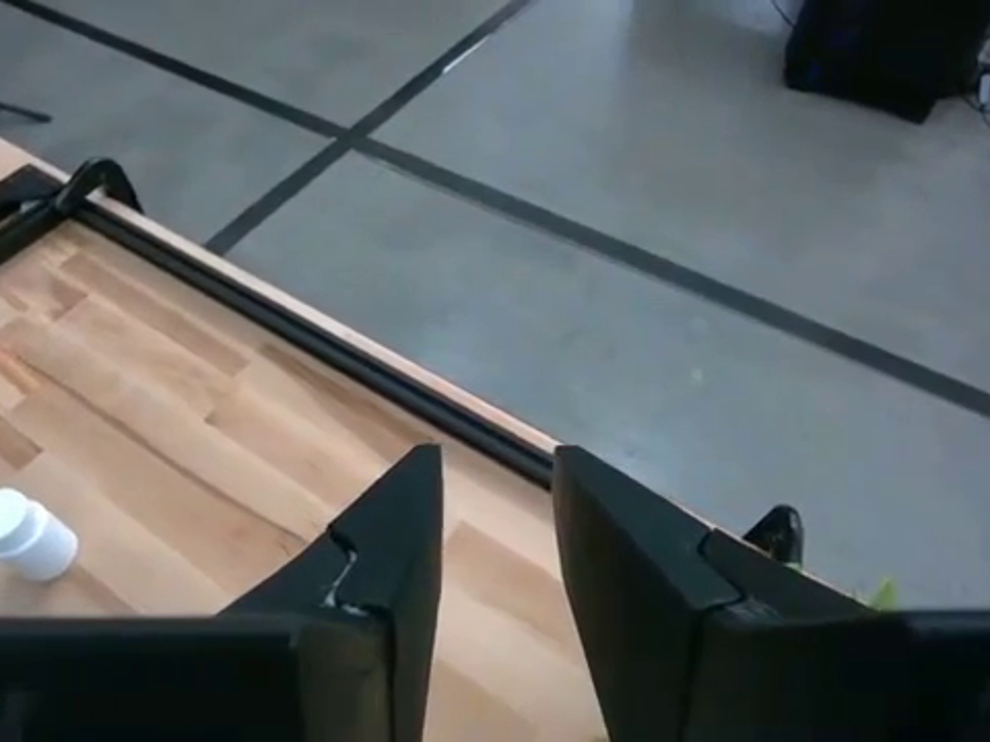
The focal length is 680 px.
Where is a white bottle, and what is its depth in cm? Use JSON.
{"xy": [19, 532], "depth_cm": 41.7}
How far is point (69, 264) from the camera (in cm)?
63.8
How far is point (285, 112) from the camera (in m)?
2.298
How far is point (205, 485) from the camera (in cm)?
50.2
